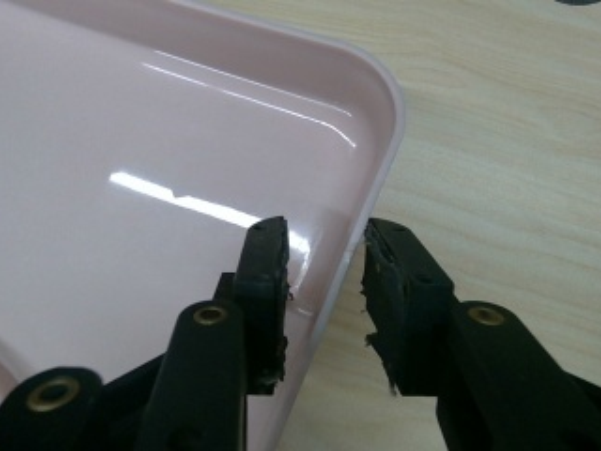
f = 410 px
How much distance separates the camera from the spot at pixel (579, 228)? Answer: 19.7cm
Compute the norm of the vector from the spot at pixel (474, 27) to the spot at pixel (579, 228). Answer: 11.7cm
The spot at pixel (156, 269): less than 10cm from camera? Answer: no
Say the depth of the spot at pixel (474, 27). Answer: 22.0cm
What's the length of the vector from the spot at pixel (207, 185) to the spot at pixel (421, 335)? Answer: 14.6cm
